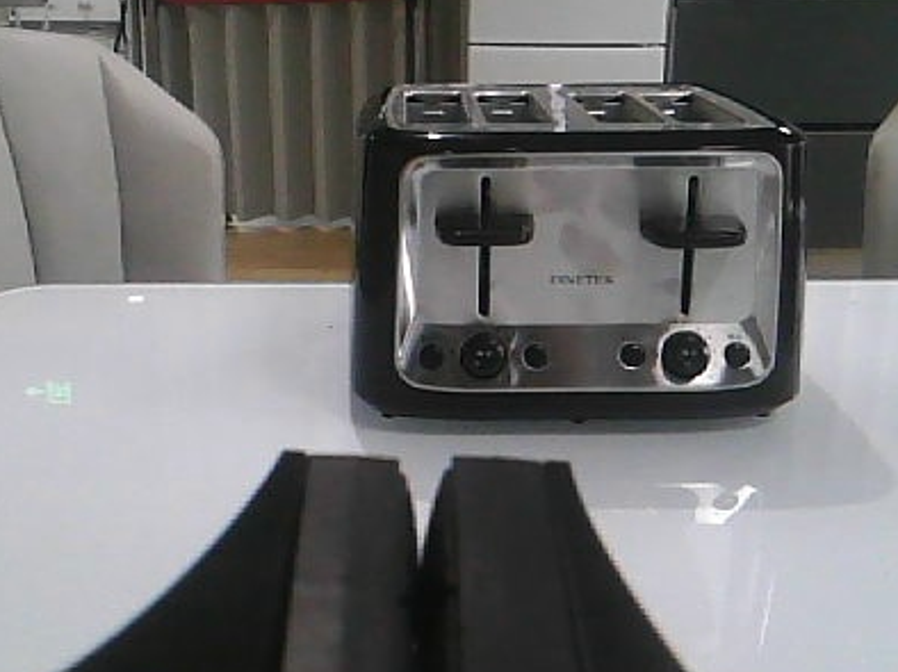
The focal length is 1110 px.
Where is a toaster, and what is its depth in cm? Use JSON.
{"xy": [584, 249], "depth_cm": 62.9}
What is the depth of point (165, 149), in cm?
166.8
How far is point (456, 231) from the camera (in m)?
0.610
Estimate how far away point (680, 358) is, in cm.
64.2
